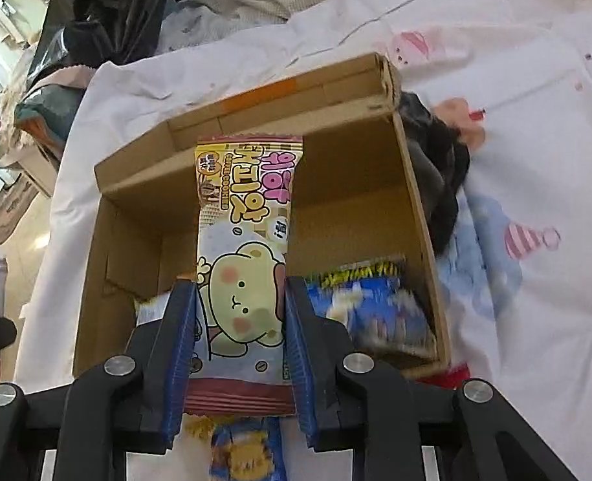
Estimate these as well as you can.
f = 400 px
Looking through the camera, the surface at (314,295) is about 0.282 m away.
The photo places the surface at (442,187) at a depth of 0.334 m.
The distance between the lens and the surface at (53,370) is 0.420 m.
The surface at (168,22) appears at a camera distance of 0.953 m.
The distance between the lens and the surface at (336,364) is 0.084 m.
